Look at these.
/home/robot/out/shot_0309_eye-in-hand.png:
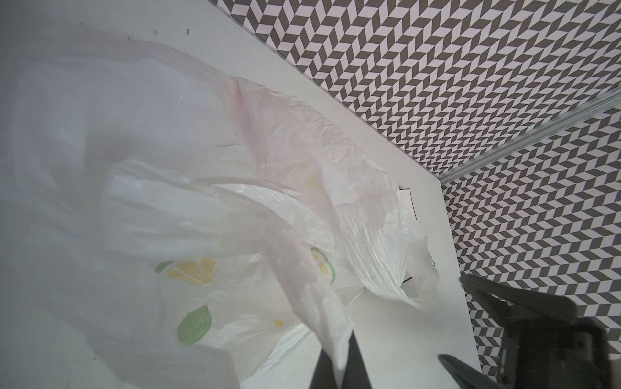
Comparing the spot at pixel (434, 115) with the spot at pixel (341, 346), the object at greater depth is the spot at pixel (434, 115).
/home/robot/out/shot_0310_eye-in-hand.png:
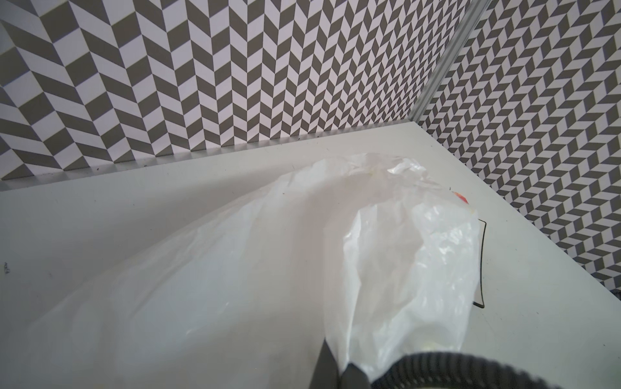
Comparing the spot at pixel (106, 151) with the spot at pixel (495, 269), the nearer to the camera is the spot at pixel (106, 151).
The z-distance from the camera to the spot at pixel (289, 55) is 14.5 inches.
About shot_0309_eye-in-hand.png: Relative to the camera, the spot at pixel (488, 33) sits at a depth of 18.7 inches.
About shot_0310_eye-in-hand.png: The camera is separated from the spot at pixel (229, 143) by 15.9 inches.
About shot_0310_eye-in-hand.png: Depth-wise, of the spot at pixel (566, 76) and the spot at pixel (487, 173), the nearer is the spot at pixel (566, 76).
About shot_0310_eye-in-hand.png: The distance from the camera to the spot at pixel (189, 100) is 12.6 inches.
